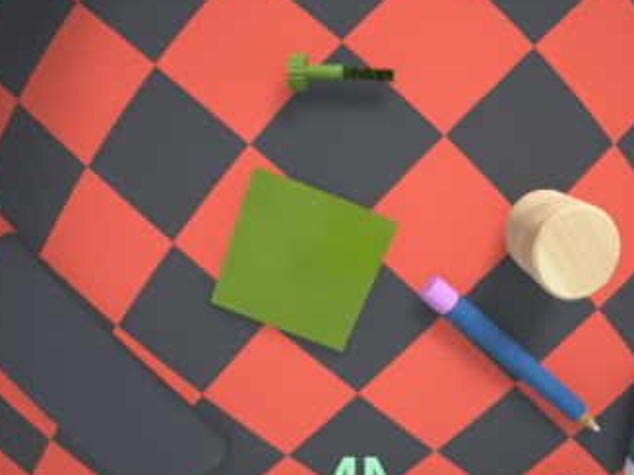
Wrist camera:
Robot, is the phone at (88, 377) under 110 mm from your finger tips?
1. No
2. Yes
1.
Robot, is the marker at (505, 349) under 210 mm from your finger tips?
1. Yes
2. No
1.
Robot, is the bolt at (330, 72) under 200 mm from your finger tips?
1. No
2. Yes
2.
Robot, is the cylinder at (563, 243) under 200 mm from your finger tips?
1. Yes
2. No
1.
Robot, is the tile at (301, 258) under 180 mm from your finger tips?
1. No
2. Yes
2.
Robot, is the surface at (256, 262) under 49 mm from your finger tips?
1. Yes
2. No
2.
